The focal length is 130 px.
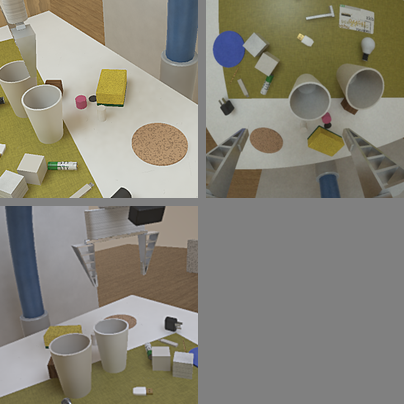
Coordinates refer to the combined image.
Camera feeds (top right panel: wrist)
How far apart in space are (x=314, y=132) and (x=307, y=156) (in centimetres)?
11.2

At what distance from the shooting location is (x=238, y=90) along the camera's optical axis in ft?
0.991

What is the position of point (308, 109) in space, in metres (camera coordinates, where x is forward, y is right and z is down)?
(0.257, 0.007, 0.020)

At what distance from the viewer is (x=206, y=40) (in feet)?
0.796

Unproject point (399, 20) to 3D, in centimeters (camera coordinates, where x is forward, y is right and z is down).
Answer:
(24.2, 24.8, -19.6)

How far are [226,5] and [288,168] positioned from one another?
0.764m

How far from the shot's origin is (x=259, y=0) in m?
0.220

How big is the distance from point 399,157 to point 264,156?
66.8 cm

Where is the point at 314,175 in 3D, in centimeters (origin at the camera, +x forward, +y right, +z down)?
(60.6, 5.4, 38.9)

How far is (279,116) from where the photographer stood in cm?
33.8

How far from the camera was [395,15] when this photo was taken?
0.779ft

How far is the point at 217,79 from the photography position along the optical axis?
28.7 centimetres

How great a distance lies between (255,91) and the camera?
0.306m

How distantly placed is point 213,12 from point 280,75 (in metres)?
0.232

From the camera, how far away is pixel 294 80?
30.0 centimetres

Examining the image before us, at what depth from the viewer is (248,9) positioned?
8.85 inches
